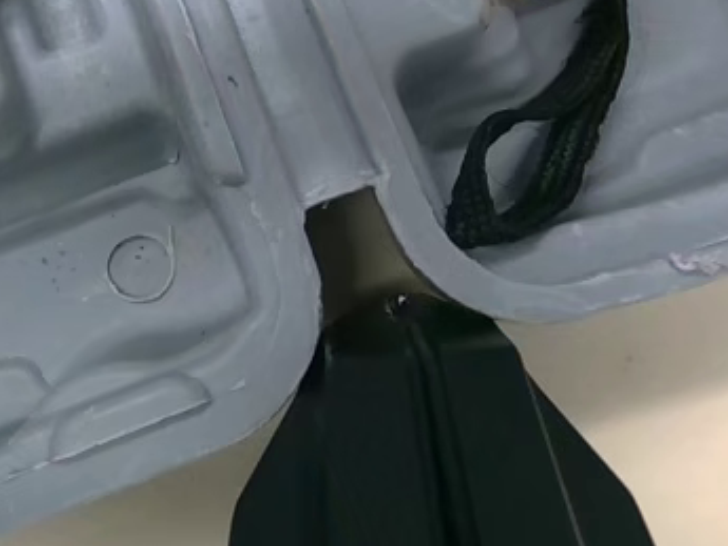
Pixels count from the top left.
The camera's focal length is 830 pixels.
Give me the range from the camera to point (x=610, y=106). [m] 0.103 m
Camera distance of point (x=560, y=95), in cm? 9.6 cm
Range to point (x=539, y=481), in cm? 6.6 cm
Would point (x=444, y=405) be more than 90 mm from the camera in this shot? nope
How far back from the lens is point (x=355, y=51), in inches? 3.4 in
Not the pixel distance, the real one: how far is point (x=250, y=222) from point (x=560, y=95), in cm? 4.0 cm
